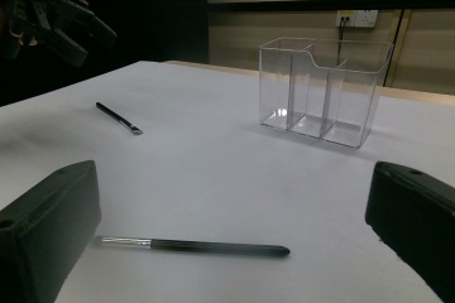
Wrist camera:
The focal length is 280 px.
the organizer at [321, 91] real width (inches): 5.1
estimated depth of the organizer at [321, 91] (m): 0.294
